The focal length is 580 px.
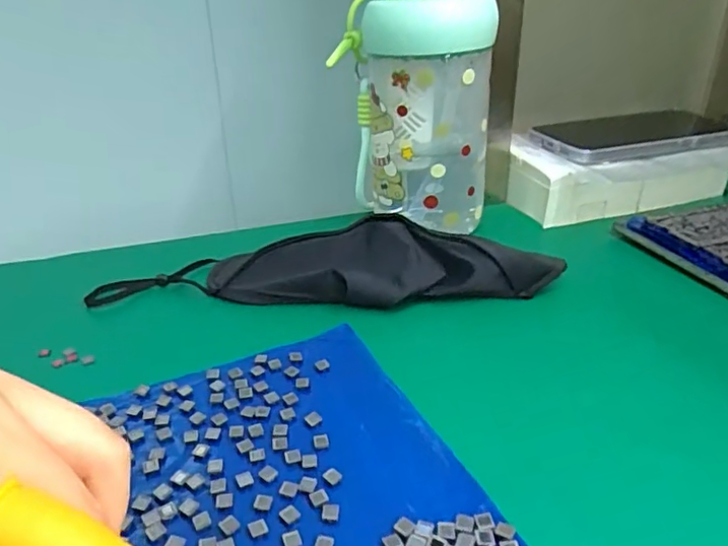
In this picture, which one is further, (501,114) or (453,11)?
(501,114)

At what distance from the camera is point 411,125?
409mm

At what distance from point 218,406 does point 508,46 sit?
30.4 cm

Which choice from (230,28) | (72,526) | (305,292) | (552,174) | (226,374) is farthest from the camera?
(230,28)

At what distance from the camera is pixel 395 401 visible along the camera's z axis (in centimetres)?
27.3

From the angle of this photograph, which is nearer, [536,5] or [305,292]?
[305,292]

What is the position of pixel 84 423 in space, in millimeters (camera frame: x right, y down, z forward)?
(-79, 43, 157)

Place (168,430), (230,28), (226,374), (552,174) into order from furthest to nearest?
(230,28) > (552,174) > (226,374) > (168,430)

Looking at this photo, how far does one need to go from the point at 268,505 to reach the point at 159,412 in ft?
0.259

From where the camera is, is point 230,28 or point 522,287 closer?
point 522,287

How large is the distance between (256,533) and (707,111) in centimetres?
53.7

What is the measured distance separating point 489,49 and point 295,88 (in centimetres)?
28.9

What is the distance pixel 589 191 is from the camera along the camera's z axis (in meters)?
0.441

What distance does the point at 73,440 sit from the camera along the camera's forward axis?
0.153m

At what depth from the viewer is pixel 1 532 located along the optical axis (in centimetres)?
11.4

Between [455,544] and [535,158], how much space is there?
322mm

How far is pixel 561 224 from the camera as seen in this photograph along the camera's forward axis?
0.444 meters

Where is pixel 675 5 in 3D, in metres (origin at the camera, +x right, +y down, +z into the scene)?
(0.259, -0.223, 0.500)

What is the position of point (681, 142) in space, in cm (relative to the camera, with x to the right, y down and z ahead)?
(23.5, -9.7, 44.6)

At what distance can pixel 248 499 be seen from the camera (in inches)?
8.57

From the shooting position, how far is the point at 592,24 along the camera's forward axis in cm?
49.9

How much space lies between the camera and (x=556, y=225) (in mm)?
444

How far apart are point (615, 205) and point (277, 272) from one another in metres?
0.274
